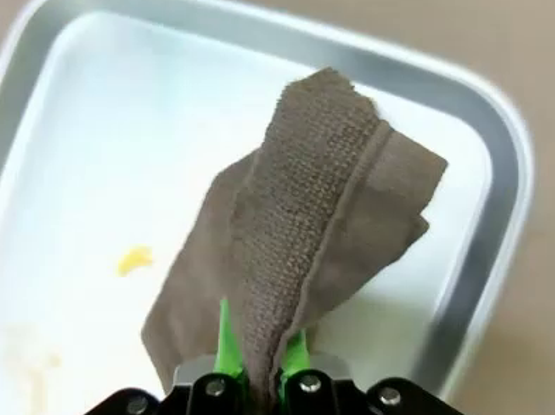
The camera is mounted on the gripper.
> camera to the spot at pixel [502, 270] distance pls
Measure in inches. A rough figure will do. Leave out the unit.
9
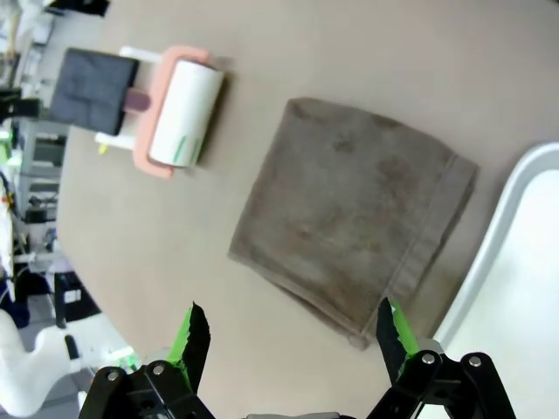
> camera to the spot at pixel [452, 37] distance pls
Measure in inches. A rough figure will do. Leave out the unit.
7
